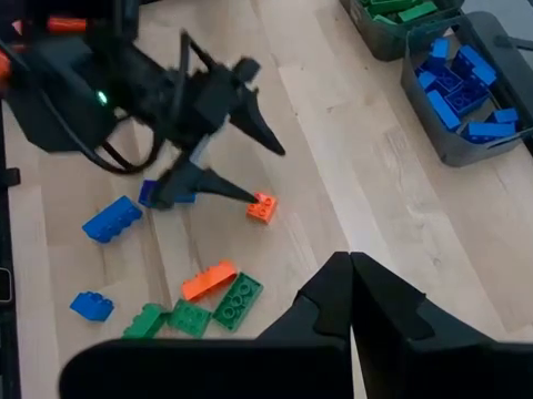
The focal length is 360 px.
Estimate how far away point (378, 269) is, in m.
0.091
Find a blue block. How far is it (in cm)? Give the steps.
Position in the image: (114, 217)
Opposite edges: (103, 209), (120, 231)
Apparent size = √((120 - 103)² + (231 - 209)²) = 28 px
Actual size ≈ 3.4 cm
Distance from the camera = focal length × actual size / apparent size = 360 × 3.4 / 28 = 43.7 cm
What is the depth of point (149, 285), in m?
0.454
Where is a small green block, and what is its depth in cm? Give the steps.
Position in the image: (150, 320)
Opposite edges: (134, 316), (156, 332)
Apparent size = √((156 - 134)² + (332 - 316)²) = 27 px
Actual size ≈ 3.1 cm
Distance from the camera = focal length × actual size / apparent size = 360 × 3.1 / 27 = 41.3 cm
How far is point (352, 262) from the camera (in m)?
0.096
